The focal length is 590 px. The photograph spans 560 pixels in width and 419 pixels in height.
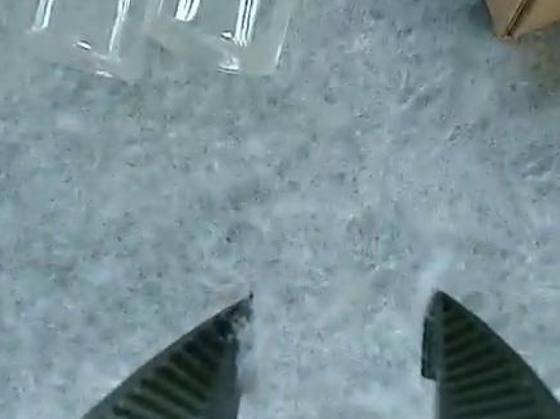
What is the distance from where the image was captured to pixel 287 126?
7.78 inches

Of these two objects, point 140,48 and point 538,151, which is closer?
point 538,151

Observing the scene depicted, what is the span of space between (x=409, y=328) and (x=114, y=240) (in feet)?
0.345

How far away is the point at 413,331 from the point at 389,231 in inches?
1.31

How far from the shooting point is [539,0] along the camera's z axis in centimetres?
15.6

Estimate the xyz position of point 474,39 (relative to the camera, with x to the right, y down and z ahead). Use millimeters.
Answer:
(62, -54, 188)

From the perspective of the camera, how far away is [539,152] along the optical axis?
0.603ft

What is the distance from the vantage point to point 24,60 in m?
0.214

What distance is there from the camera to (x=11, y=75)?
0.705ft

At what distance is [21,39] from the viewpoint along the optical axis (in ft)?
0.704

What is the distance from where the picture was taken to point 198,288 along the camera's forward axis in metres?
0.200

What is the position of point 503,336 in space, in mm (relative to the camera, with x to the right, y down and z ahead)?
(70, 40, 183)

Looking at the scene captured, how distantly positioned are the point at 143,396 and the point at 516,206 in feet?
0.438

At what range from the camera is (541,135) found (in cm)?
18.4

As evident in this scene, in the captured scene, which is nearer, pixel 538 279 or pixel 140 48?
pixel 538 279

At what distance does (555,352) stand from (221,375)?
12.1 cm

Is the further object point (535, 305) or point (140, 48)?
point (140, 48)

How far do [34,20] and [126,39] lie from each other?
0.117 ft

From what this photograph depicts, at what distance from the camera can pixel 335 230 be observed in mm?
193

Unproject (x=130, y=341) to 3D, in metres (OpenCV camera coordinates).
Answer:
(-0.052, 0.046, 0.204)

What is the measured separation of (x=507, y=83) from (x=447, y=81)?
1.8cm
